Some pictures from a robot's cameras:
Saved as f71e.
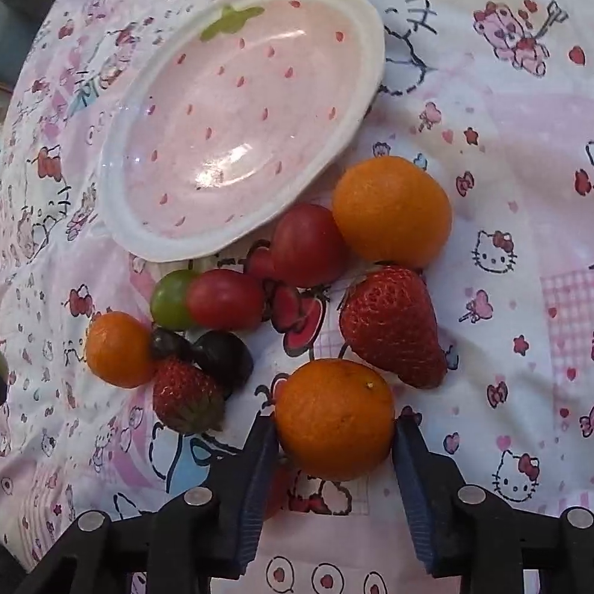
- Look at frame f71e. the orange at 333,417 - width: 0.038 m
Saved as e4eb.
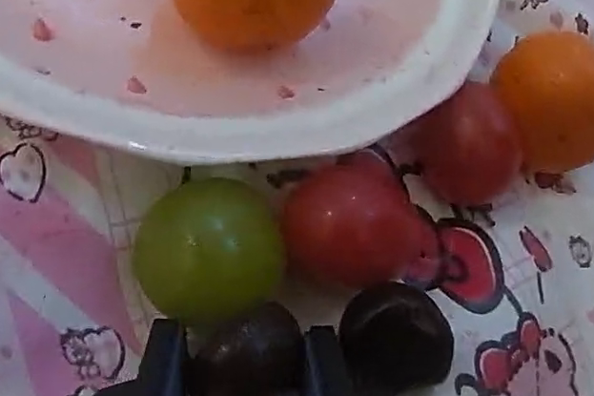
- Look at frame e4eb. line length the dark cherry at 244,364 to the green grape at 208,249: 0.024 m
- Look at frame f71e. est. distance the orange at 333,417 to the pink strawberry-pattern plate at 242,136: 0.167 m
